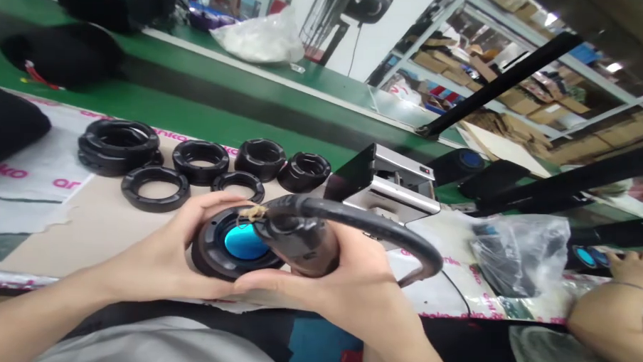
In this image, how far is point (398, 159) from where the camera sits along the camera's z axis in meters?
0.413

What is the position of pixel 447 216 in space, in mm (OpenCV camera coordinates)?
(315, 122, 615)

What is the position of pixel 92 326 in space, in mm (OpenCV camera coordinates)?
(-367, 311, 274)

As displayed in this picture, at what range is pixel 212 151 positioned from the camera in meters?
0.340

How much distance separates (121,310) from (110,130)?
1.335 feet

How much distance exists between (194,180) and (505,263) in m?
0.636

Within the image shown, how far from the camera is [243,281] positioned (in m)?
0.139

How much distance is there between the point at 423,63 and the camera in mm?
1903

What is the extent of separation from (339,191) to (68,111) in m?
0.481

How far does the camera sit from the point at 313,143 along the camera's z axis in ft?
1.812

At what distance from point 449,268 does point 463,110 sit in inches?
26.24

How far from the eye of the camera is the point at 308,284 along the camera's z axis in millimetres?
143

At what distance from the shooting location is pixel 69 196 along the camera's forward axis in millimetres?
236

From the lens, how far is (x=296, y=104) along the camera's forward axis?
67.6 cm

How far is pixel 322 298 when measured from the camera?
0.139 meters

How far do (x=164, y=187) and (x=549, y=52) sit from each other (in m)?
0.983

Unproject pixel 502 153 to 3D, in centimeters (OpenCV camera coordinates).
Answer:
(80.4, -15.7, 117.2)

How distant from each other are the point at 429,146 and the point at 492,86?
0.927 ft
